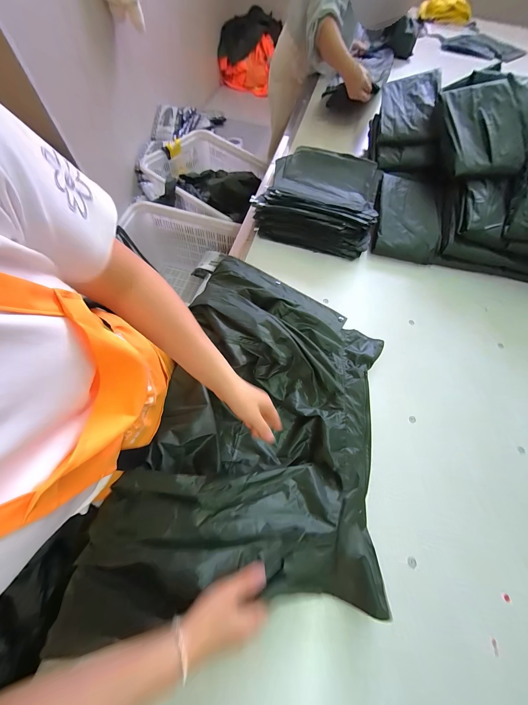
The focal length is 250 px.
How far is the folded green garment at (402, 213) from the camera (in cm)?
73.6
